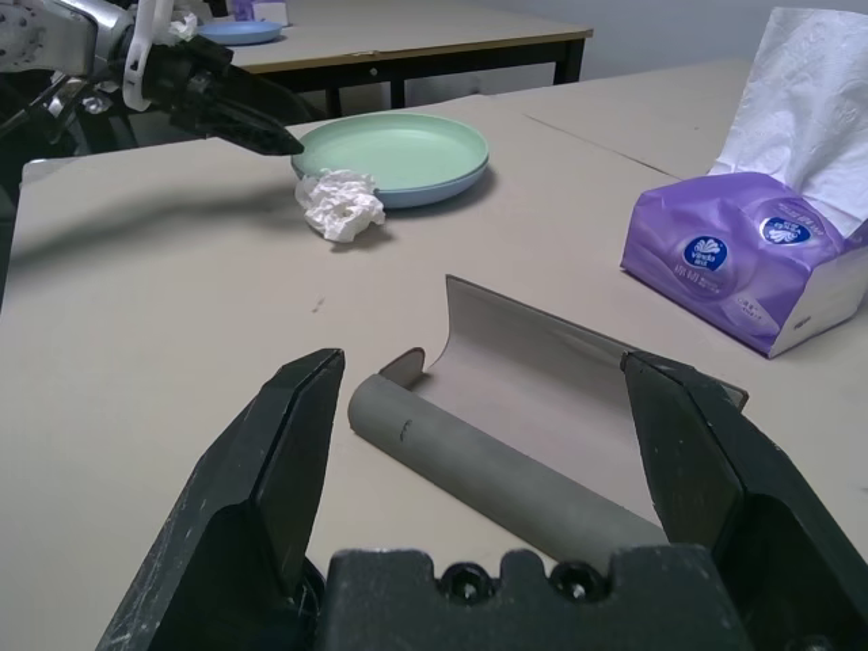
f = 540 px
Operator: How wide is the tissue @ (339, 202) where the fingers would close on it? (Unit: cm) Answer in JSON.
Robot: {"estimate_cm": 5.7}
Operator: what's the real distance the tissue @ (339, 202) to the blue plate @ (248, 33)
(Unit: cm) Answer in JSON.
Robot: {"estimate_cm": 99.0}
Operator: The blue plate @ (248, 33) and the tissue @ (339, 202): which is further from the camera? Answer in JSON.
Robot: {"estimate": "blue plate"}
